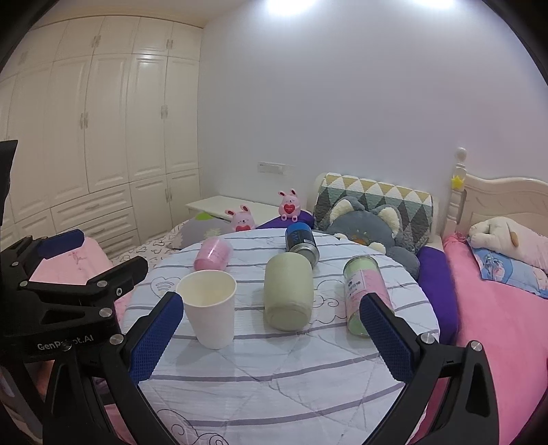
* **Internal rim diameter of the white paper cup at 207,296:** 67 mm
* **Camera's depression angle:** 20°
